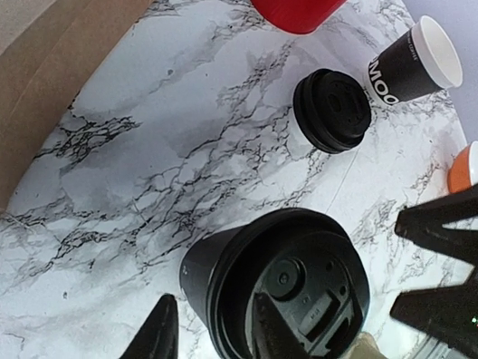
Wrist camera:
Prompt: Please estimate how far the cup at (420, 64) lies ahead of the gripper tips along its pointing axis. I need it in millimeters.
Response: The cup at (420, 64) is 216 millimeters ahead.

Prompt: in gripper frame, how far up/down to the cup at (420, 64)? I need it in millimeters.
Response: You'd move 56 millimeters up.

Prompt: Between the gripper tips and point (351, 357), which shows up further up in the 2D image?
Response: In the 2D image, the gripper tips appear further up.

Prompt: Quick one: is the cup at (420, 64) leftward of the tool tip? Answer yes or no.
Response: no

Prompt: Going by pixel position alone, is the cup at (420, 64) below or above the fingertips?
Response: The cup at (420, 64) appears above the fingertips in the image.

